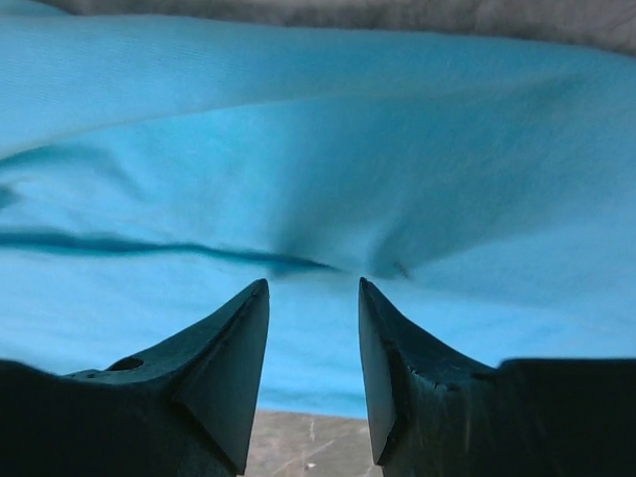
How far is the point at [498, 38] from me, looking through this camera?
about 103 millimeters
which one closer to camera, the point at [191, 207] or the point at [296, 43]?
the point at [296, 43]
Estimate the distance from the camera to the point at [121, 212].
about 144 millimeters
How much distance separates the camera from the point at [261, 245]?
about 154 millimeters
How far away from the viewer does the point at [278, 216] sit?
about 144 millimeters
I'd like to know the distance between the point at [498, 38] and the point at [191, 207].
about 107 millimeters
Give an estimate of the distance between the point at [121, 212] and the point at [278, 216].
about 55 millimeters
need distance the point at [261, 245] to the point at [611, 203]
about 120 millimeters
